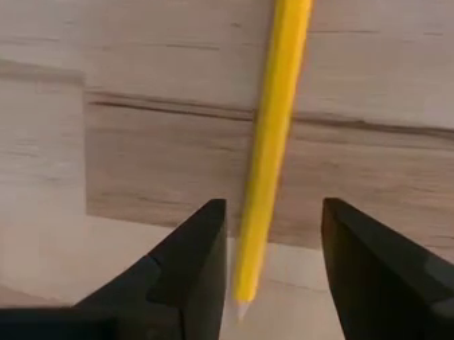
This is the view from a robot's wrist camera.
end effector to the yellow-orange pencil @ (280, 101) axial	7 millimeters
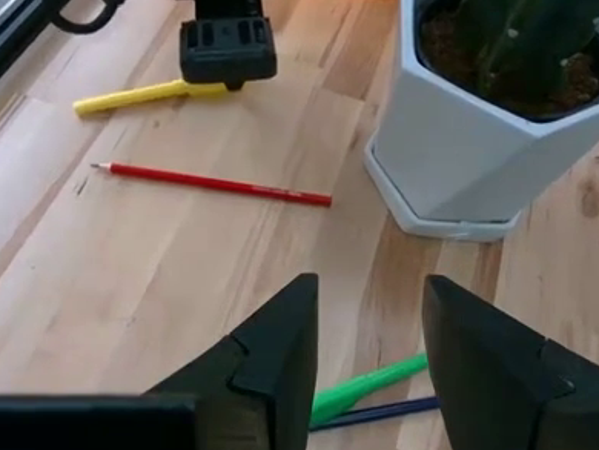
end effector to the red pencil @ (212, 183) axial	246 millimeters
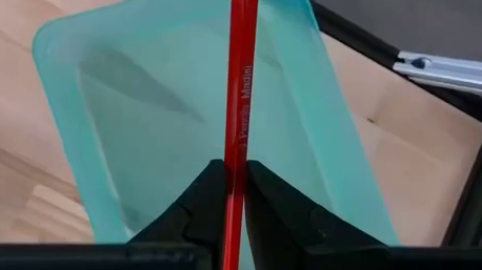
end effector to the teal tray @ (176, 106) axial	178 millimeters
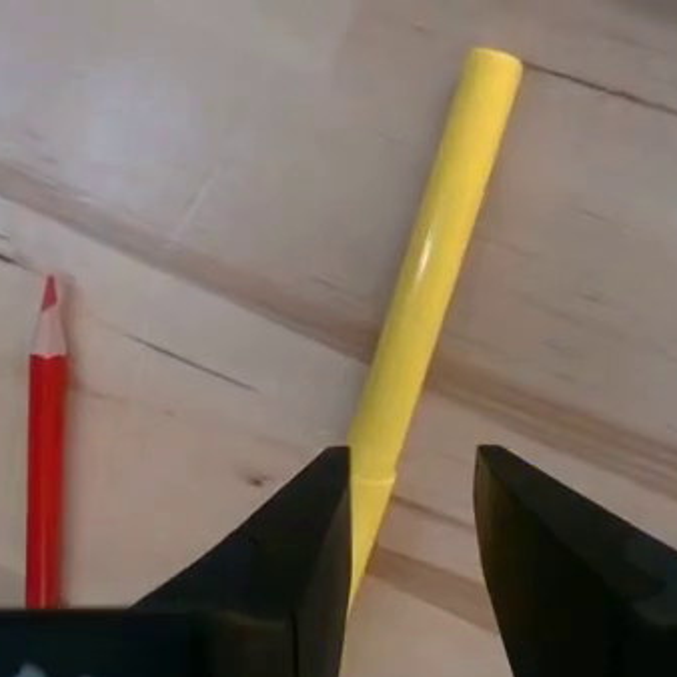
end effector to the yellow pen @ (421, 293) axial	16 millimeters
